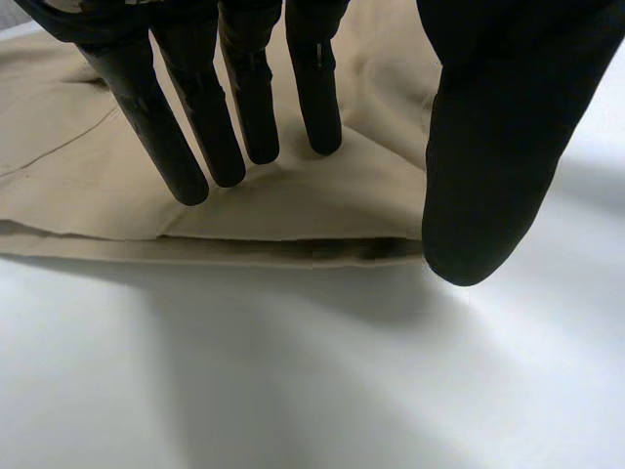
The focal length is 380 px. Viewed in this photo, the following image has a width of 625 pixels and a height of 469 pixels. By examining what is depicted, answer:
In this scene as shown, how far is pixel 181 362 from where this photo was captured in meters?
0.261

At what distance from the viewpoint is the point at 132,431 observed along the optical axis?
23.4 centimetres

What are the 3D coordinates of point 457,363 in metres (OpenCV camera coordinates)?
(0.093, 0.081, 0.246)

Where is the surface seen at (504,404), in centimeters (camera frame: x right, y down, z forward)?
(11.3, 9.9, 22.5)

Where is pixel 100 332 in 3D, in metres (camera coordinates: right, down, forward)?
(-0.155, 0.069, 0.276)

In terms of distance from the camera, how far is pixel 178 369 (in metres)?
0.258

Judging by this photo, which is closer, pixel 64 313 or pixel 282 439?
pixel 282 439

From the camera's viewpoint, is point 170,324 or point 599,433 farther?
point 170,324

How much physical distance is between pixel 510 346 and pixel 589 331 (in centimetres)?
5.2

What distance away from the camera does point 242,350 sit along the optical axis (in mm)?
260

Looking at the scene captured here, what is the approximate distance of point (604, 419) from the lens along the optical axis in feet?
0.708

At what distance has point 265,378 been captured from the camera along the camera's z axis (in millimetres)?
247

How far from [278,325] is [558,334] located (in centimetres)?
18.4

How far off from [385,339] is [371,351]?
12 mm

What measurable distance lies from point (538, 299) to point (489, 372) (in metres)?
0.066

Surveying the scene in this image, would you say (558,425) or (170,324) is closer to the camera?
(558,425)

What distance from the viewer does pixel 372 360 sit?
25.1 cm

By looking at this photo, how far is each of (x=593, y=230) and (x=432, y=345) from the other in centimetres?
15.8

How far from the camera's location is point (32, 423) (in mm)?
244

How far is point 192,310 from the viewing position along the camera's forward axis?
0.915 feet

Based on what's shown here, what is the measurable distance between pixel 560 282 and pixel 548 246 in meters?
0.030
